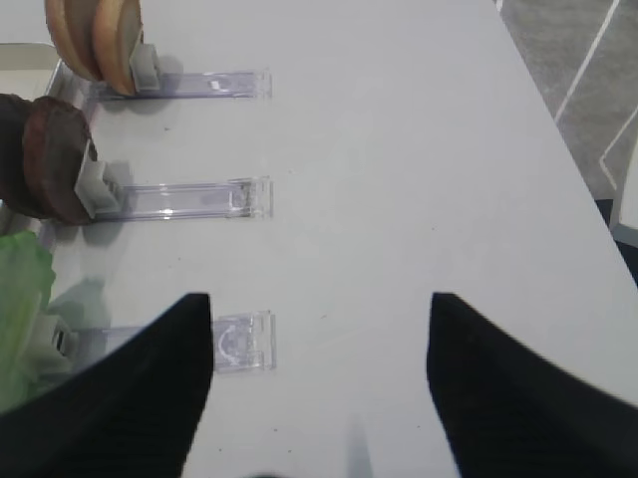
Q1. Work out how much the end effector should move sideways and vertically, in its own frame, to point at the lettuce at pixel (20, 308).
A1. left 0.149m, down 0.061m

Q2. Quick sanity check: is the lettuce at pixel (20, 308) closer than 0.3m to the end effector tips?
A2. yes

